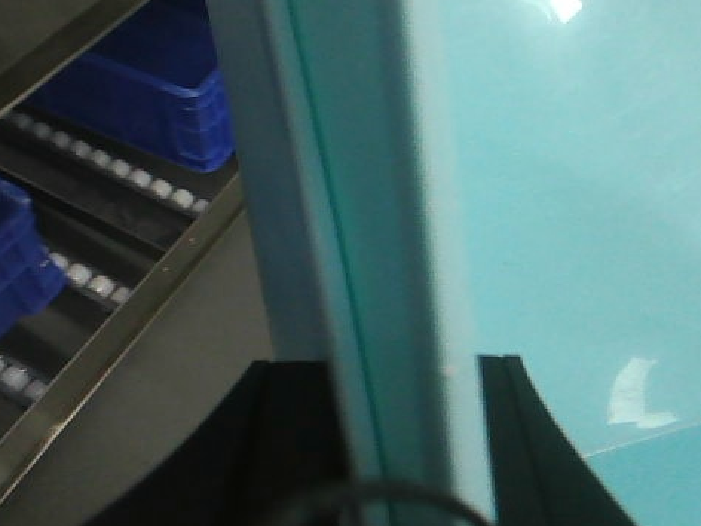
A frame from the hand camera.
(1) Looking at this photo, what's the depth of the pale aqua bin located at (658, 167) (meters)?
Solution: approx. 0.195 m
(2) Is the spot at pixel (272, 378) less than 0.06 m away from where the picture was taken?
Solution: no
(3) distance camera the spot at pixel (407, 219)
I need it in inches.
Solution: approx. 3.0 in
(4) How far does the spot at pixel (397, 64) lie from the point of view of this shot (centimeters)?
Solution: approx. 7.2 cm
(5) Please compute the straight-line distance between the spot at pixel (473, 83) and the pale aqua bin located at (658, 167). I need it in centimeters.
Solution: approx. 6.2 cm
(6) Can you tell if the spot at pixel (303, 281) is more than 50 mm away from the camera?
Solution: yes
